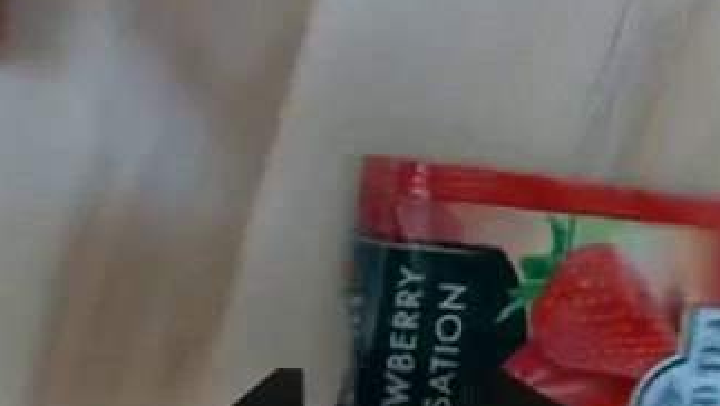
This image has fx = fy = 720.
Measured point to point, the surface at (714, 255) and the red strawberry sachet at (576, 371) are 1 inch apart.
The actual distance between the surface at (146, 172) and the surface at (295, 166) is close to 1 inch.
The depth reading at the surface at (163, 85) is 4 inches.
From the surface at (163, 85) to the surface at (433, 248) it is 2 inches.
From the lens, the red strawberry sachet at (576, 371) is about 4 inches away.
